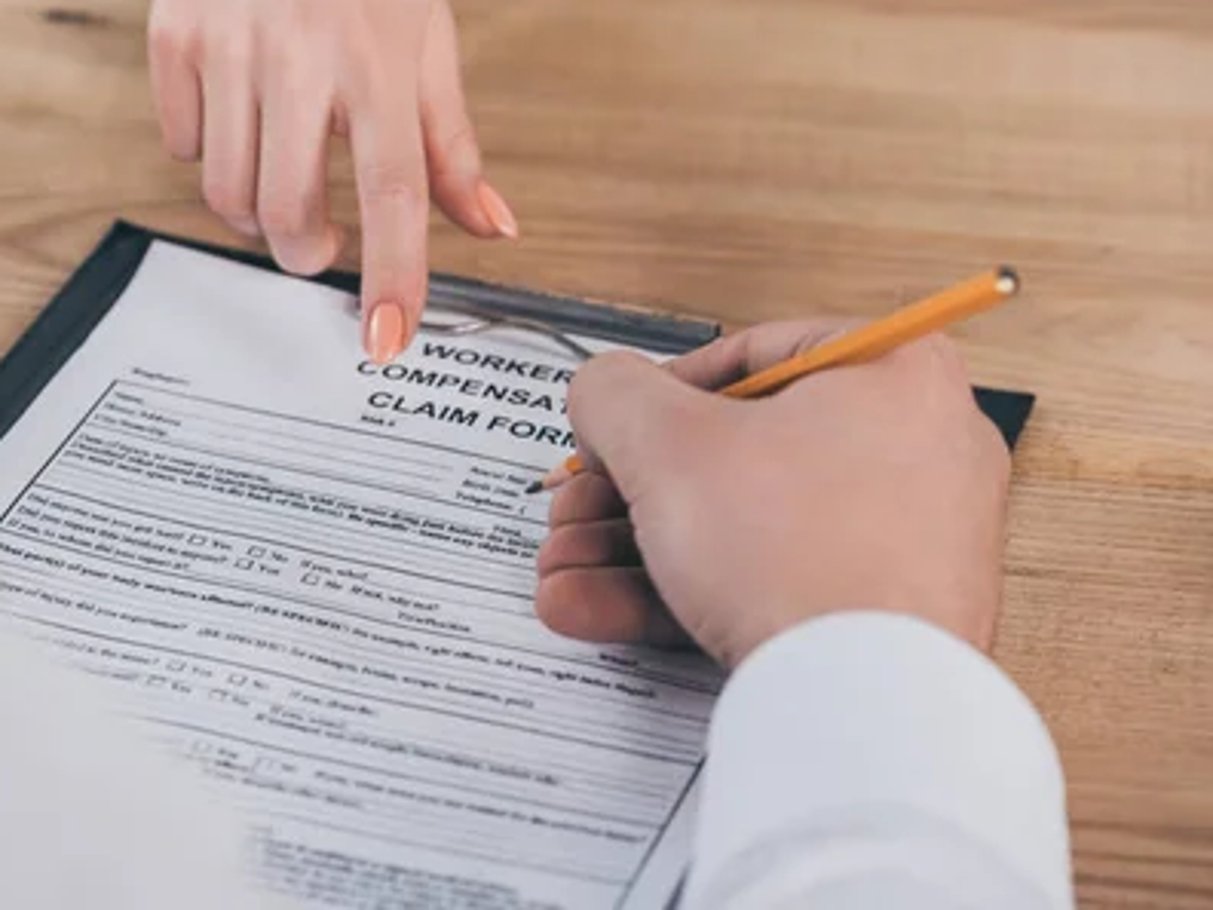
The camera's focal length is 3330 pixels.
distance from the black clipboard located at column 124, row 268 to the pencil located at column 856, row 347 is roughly 22 centimeters
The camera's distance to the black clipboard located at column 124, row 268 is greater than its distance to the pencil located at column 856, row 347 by 13 centimeters.
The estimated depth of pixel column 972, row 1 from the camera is 101 centimeters.
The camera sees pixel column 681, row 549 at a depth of 74 centimeters.
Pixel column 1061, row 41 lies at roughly 99 centimeters from the camera.
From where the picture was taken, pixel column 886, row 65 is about 98 centimeters away.
